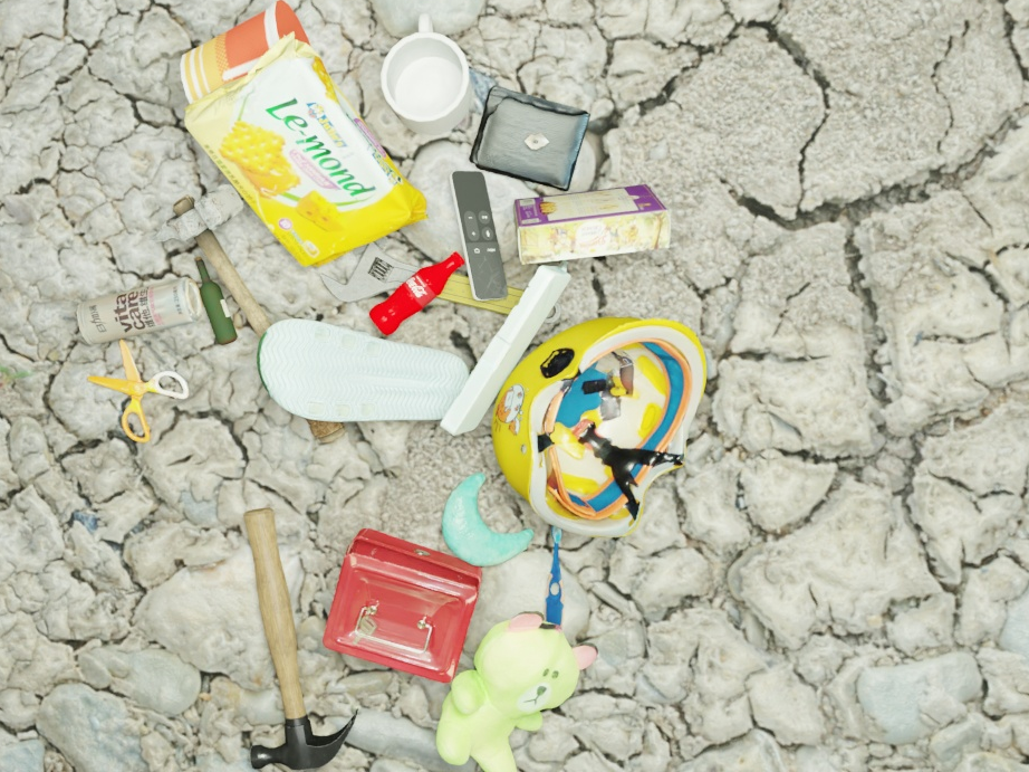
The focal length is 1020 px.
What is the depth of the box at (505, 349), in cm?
107.3
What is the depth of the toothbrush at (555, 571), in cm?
115.7
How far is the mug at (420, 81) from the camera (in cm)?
110.3
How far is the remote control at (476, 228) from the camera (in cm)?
112.5
